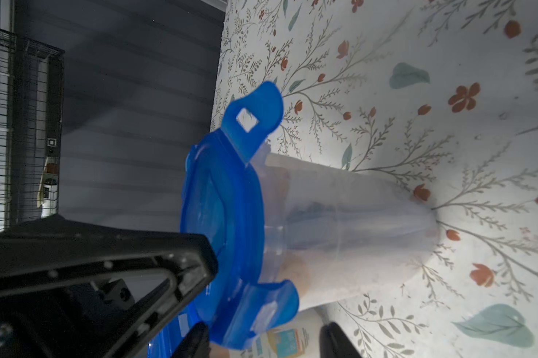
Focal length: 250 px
My fingers vs the cream bottle at (271,355): how far apart, left to right? In centimetres, please.
=> Looks like 0.1 cm to the right.
Is the cream bottle at (271,355) still farther away than 4.5 cm along the line the tool tip is pointing?
=> Yes.
